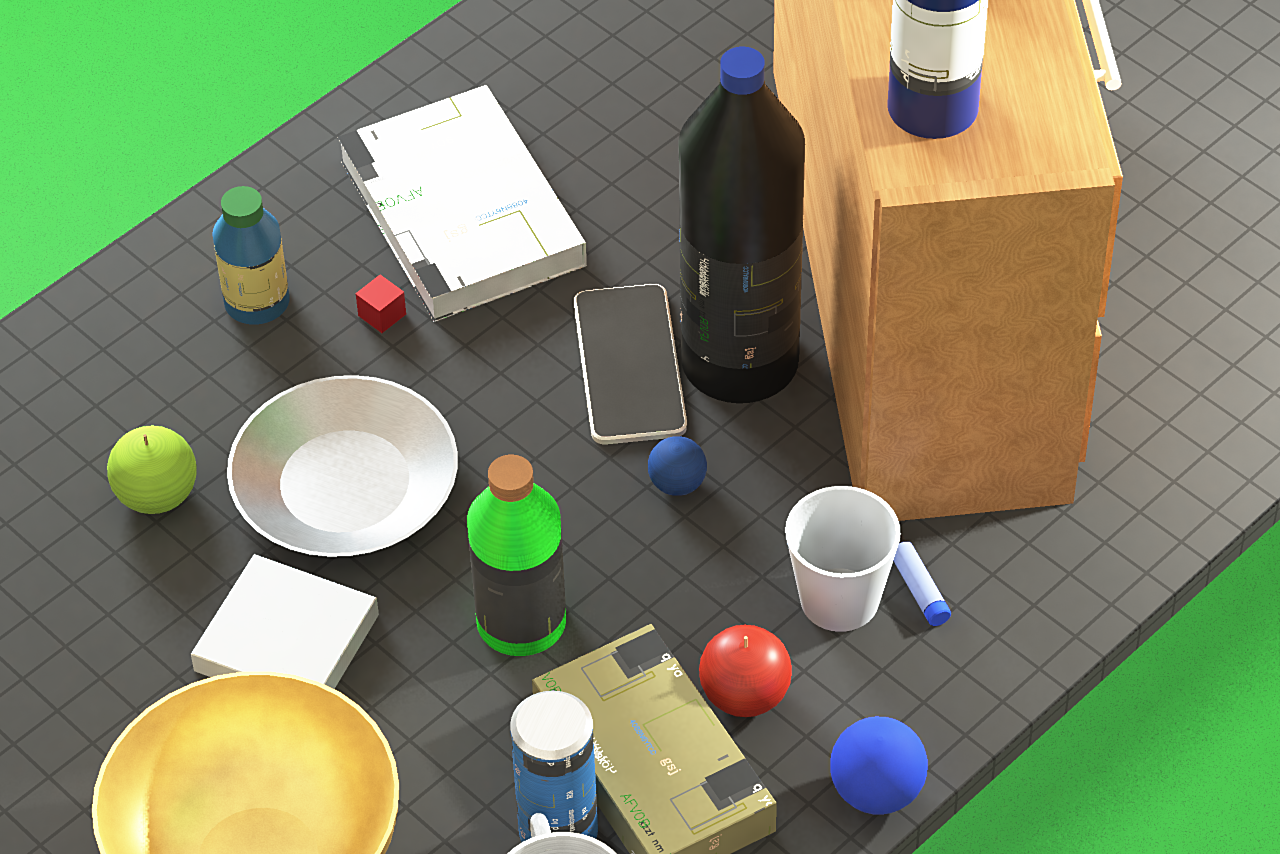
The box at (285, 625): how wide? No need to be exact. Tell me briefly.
It's about 0.1 m across.
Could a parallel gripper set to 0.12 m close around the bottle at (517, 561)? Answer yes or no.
Yes.
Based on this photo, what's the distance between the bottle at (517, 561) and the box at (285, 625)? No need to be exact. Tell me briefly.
Around 0.2 m.
